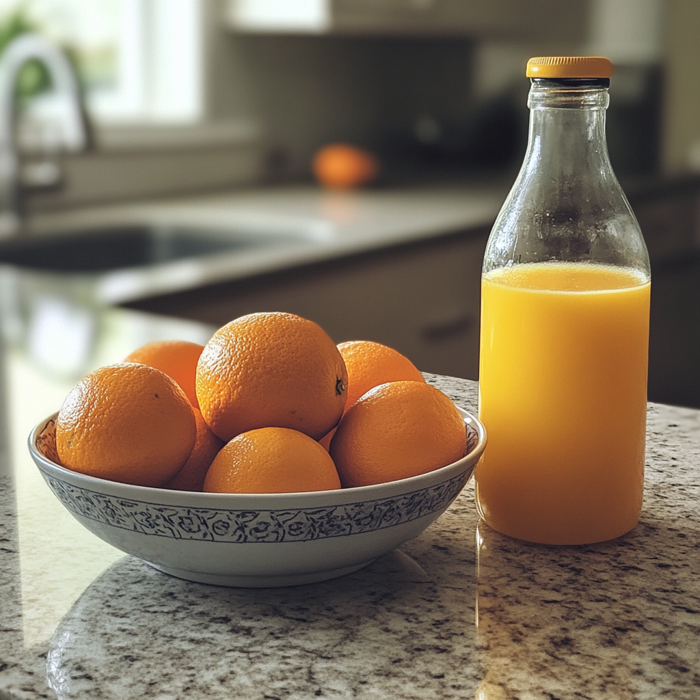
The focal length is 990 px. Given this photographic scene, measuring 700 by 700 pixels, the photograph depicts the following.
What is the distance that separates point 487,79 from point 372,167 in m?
0.87

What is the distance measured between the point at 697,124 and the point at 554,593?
382 centimetres

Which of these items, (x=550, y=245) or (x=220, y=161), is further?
(x=220, y=161)

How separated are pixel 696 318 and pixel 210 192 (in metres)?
1.89

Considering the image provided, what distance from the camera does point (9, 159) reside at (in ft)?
8.31

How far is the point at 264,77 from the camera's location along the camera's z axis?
3.46m

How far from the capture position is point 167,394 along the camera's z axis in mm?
580

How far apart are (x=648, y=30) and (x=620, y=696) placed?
3924 mm

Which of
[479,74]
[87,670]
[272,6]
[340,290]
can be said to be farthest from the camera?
[479,74]

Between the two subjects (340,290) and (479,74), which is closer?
(340,290)

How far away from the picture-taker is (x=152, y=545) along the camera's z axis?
1.82ft

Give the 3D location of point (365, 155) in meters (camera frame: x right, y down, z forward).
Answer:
(0.05, -0.67, 3.40)

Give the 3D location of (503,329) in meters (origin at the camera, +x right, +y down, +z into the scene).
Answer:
(0.10, -0.01, 0.66)

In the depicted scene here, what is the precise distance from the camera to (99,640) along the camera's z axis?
0.53 metres

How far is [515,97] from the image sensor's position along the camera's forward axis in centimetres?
395

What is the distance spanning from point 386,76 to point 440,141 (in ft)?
1.11

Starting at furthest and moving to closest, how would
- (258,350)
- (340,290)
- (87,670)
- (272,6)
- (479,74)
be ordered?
(479,74) → (272,6) → (340,290) → (258,350) → (87,670)

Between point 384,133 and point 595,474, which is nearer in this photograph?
point 595,474

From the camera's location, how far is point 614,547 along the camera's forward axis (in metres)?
0.66

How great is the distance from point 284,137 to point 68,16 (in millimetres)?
888

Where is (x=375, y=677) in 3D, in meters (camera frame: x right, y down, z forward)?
(0.01, 0.16, 0.49)

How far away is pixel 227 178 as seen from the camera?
3.40 meters

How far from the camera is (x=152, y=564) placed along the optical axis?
23.6 inches
